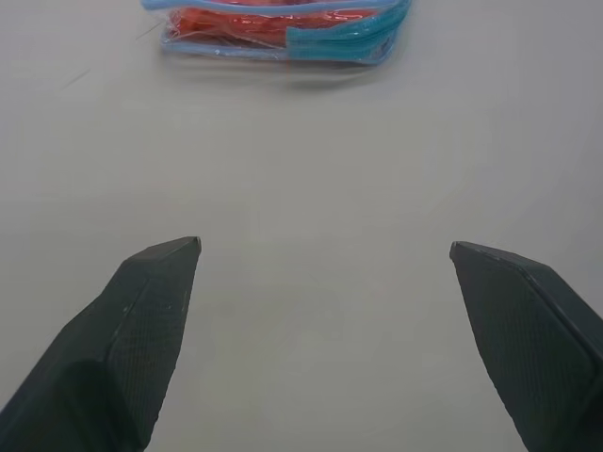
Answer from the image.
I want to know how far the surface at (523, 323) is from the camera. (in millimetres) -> Around 69 millimetres
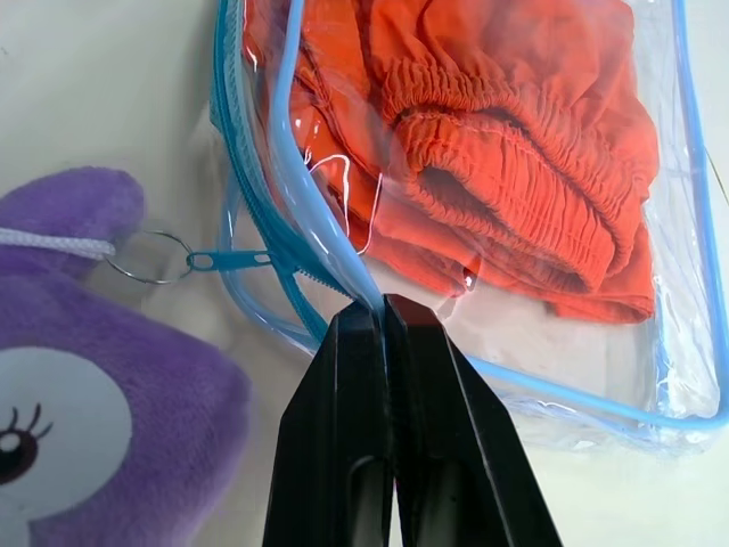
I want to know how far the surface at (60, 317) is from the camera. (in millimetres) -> Around 94 millimetres
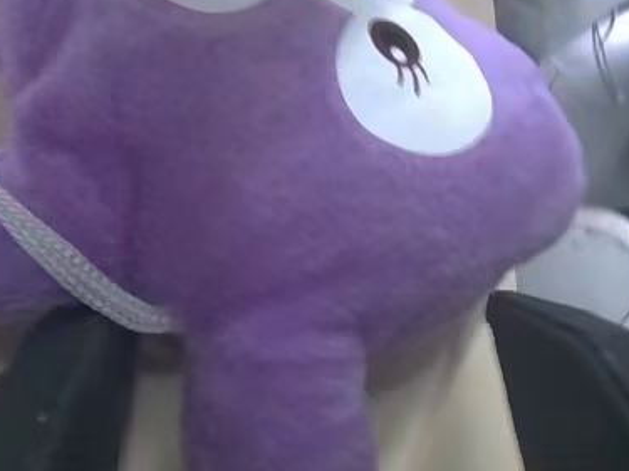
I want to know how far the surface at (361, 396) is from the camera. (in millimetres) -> Around 86 millimetres
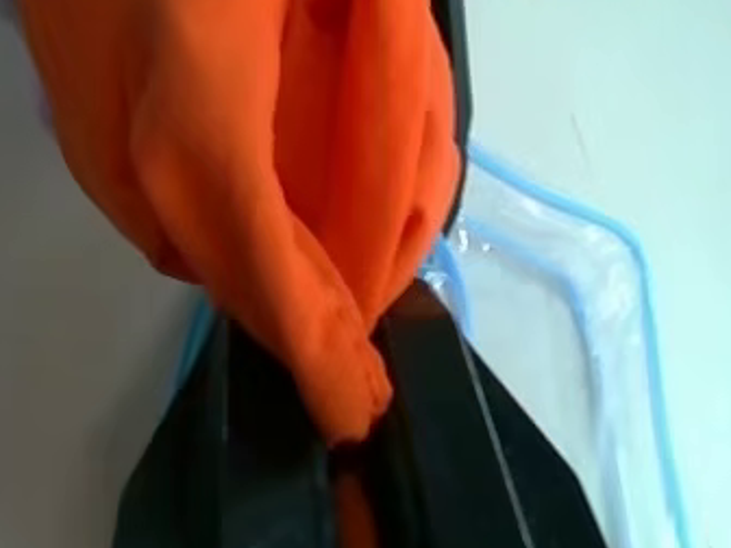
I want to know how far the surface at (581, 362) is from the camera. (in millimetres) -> Around 323 millimetres
